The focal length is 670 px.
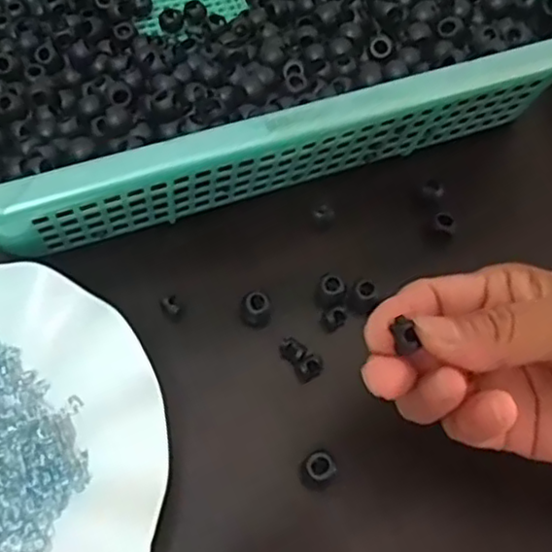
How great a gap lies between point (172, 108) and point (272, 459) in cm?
17.9

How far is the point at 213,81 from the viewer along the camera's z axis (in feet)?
1.156

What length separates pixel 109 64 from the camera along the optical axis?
0.366 m

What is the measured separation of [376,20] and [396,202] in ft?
0.350

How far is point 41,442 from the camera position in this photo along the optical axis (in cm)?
30.2

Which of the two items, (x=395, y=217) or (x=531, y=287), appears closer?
(x=531, y=287)

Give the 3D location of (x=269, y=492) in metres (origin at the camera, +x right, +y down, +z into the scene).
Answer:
(-0.003, 0.096, 0.312)

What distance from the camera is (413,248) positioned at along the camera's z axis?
14.95 inches

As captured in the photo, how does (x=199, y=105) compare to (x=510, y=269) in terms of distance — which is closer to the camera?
(x=510, y=269)

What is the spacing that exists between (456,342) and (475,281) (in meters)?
0.046

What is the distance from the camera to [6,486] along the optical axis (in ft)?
0.959

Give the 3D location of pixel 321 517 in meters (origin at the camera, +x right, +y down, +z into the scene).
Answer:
(0.020, 0.106, 0.308)

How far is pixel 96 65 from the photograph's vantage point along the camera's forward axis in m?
0.369

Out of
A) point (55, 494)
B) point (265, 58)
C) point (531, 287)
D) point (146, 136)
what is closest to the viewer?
point (531, 287)

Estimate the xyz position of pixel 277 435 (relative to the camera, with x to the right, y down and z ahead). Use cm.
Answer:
(0.1, 7.4, 32.4)

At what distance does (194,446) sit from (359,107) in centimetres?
17.1

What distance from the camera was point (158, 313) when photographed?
13.24 inches

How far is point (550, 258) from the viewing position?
19.37 inches

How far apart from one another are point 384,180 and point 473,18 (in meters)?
0.106

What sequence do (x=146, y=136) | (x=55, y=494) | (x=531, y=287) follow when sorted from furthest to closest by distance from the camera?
(x=146, y=136) → (x=55, y=494) → (x=531, y=287)

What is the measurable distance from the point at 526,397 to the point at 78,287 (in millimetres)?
205

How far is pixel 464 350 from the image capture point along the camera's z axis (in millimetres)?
231

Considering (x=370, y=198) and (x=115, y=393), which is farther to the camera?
(x=370, y=198)
